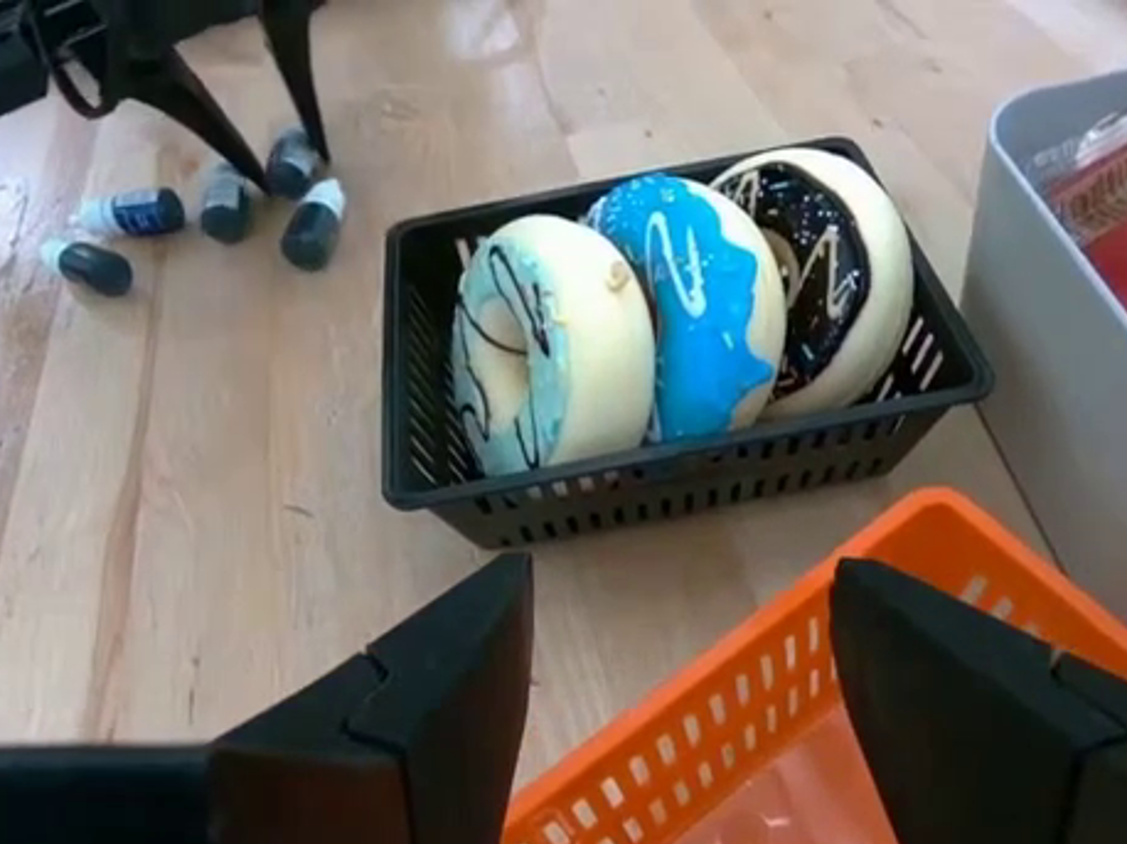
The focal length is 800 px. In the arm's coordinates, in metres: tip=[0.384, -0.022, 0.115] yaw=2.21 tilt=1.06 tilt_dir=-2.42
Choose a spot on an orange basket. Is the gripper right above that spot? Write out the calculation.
Orange basket: at (714, 791)
Where the gripper would land: (710, 779)
Offset right in the image ≈ 0.001 m
Offset up in the image ≈ 0.001 m
Image right, in the arm's axes = (cos(yaw), sin(yaw)) = (cos(2.21), sin(2.21)) = (-0.597, 0.803)
Image up, in the arm's axes = (-sin(yaw), cos(yaw)) = (-0.803, -0.597)
Move = offset right * image right + offset up * image up = 0.001 * (-0.597, 0.803) + 0.001 * (-0.803, -0.597) = (-0.001, 0.000) m
New position = tip + move = (0.384, -0.022) + (-0.001, 0.000) = (0.383, -0.022) m
Length of the move = sqrt((-0.001)^2 + 0.000^2) = 0.001 m
Lined up (within 0.02 m)? 0.001 < 0.02, so yes
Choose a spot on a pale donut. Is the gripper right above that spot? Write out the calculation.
Pale donut: at (552, 335)
Where the gripper would land: (710, 779)
Offset right in the image ≈ -0.029 m
Offset up in the image ≈ 0.090 m
Image right, in the arm's axes = (cos(yaw), sin(yaw)) = (cos(2.21), sin(2.21)) = (-0.597, 0.803)
Image up, in the arm's axes = (-sin(yaw), cos(yaw)) = (-0.803, -0.597)
Move = offset right * image right + offset up * image up = -0.029 * (-0.597, 0.803) + 0.090 * (-0.803, -0.597) = (-0.055, -0.077) m
New position = tip + move = (0.384, -0.022) + (-0.055, -0.077) = (0.329, -0.099) m
Length of the move = sqrt((-0.055)^2 + (-0.077)^2) = 0.095 m
Lined up (within 0.02 m)? 0.095 >= 0.02, so no
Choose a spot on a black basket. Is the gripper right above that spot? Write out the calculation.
Black basket: at (665, 481)
Where the gripper would land: (710, 779)
Offset right in the image ≈ -0.006 m
Offset up in the image ≈ 0.071 m
Image right, in the arm's axes = (cos(yaw), sin(yaw)) = (cos(2.21), sin(2.21)) = (-0.597, 0.803)
Image up, in the arm's axes = (-sin(yaw), cos(yaw)) = (-0.803, -0.597)
Move = offset right * image right + offset up * image up = -0.006 * (-0.597, 0.803) + 0.071 * (-0.803, -0.597) = (-0.053, -0.047) m
New position = tip + move = (0.384, -0.022) + (-0.053, -0.047) = (0.331, -0.069) m
Length of the move = sqrt((-0.053)^2 + (-0.047)^2) = 0.071 m
Lined up (within 0.02 m)? 0.071 >= 0.02, so no
